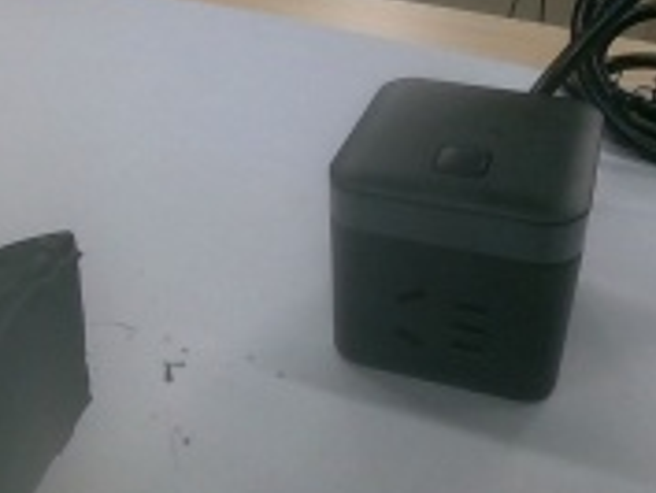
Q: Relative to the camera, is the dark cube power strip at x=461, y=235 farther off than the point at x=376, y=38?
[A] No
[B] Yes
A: A
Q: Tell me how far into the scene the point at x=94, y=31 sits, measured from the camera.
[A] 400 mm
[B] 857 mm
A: A
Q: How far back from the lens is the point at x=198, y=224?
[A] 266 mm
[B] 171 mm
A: A
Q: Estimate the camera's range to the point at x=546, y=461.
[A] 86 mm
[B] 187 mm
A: B
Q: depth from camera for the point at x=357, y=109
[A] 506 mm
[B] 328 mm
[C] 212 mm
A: B
